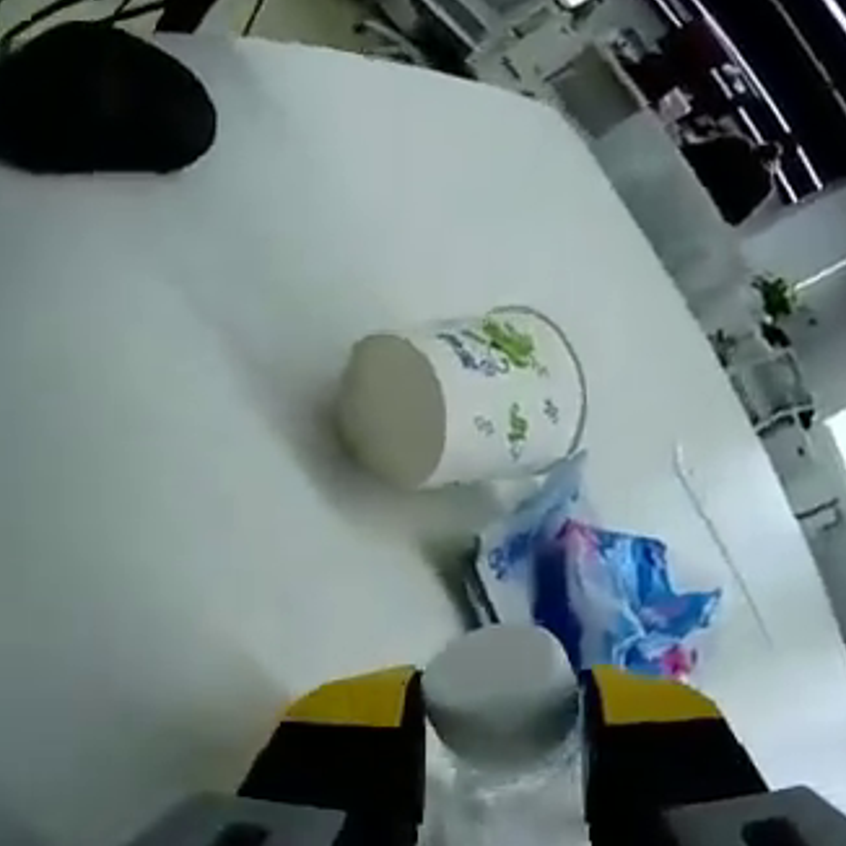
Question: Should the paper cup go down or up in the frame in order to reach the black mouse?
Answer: Up

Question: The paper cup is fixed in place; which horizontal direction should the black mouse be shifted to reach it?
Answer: Right

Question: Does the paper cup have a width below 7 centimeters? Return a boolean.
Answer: True

